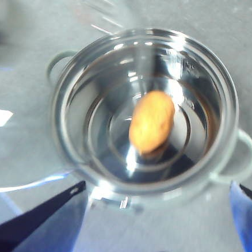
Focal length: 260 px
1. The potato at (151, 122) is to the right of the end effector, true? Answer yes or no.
no
